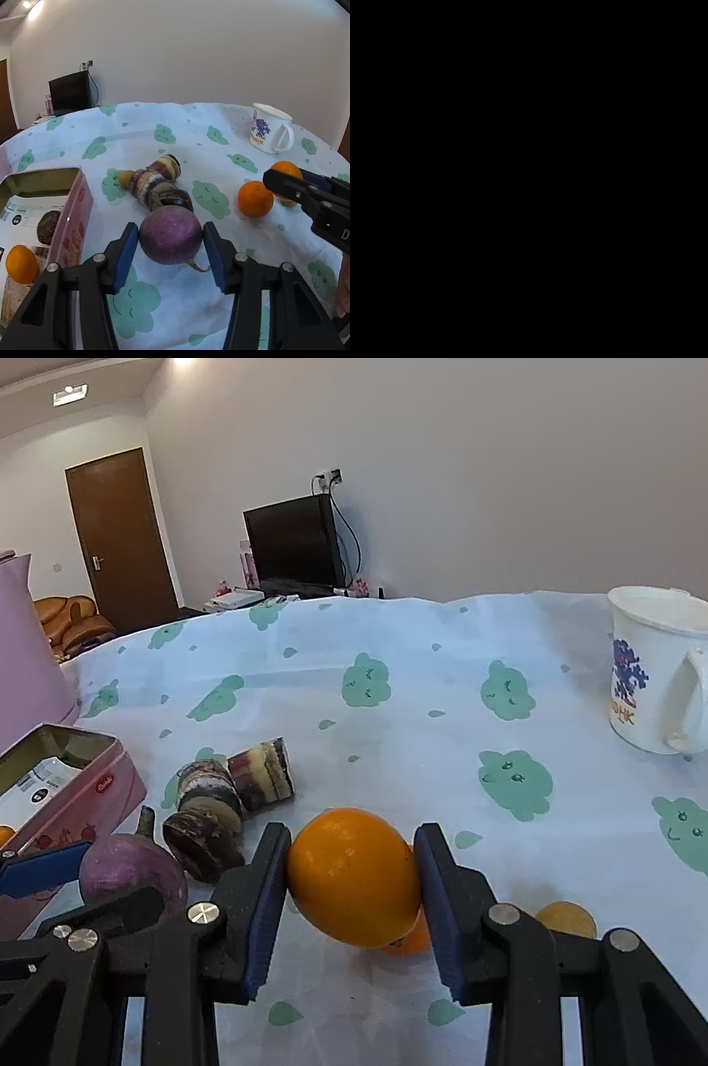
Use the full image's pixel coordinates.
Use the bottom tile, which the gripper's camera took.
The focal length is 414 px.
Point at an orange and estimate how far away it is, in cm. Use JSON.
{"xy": [352, 884], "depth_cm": 9.8}
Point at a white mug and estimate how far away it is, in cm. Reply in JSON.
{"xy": [662, 676], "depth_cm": 20.0}
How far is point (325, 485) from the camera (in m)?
1.66
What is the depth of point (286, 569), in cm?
201.2
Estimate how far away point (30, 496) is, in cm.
268.4
